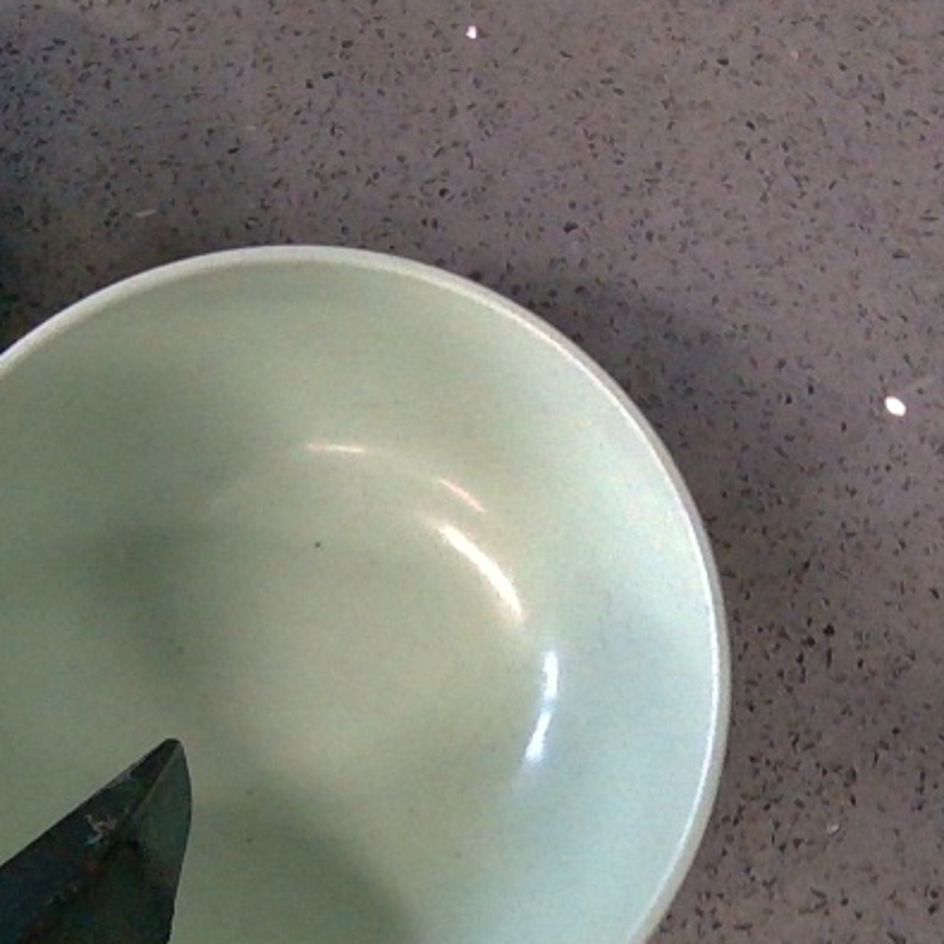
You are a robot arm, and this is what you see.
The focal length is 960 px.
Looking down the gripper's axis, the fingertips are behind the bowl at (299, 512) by 0.10m.
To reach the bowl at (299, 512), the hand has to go left.
